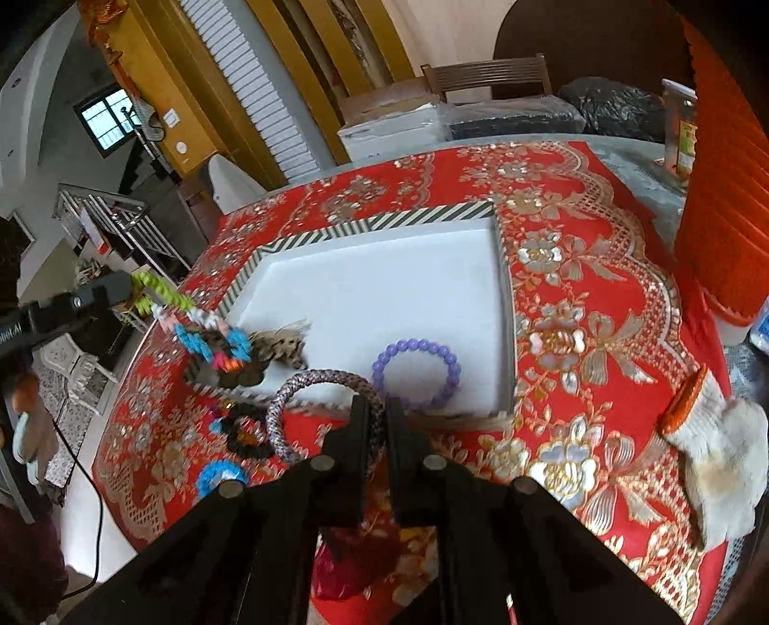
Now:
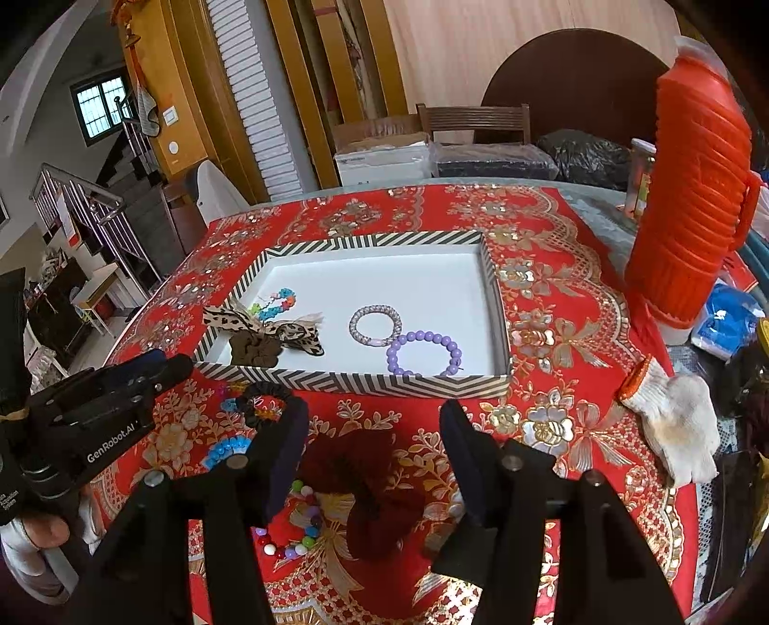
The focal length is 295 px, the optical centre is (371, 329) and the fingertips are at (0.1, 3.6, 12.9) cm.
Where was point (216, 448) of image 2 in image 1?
[207, 470]
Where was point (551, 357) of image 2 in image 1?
[579, 370]
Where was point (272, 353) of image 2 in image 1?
[255, 369]
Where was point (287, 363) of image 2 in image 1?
[271, 381]
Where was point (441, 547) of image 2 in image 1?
[410, 602]
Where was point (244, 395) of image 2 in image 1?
[229, 416]
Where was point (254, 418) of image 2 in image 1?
[235, 443]
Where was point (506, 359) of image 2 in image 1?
[512, 384]
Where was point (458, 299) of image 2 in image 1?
[465, 290]
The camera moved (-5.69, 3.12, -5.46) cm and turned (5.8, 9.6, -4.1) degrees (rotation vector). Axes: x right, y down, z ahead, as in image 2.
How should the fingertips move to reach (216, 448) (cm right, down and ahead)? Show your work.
Match in image 1: (207, 470)
Lens distortion: too large to triangulate
Estimated depth ≈ 24.1 cm
Right of the camera ≈ -15.1 cm
Down from the camera ≈ 11.6 cm
Offset = (right, down, depth) - fingertips = (-15.1, 11.6, 24.1) - (0.1, 3.6, 12.9) = (-15.2, 8.0, 11.2) cm
Between the fingers? no
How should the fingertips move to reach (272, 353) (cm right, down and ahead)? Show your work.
Match in image 1: (255, 369)
Lens distortion: small
With the camera's turn undone = (255, 369) rotated by (-5.8, -9.6, 4.1) degrees = (186, 394)
Disparity in x = 186 - 272 = -86 px
Pixels from centre = 186 - 371 = -185 px
Depth = (focal length * move right - pixels from centre * move ahead) / disparity = (295 * (-5.69) - (-185) * (-5.46)) / (-86) = (-1678.55 - 1010.1) / (-86) = -2688.65 / (-86) = 31.3 cm
Right of the camera ≈ -11.0 cm
Down from the camera ≈ 2.7 cm
Offset = (right, down, depth) - fingertips = (-11.0, 2.7, 31.3) - (0.1, 3.6, 12.9) = (-11.1, -0.9, 18.4) cm
Between the fingers? no
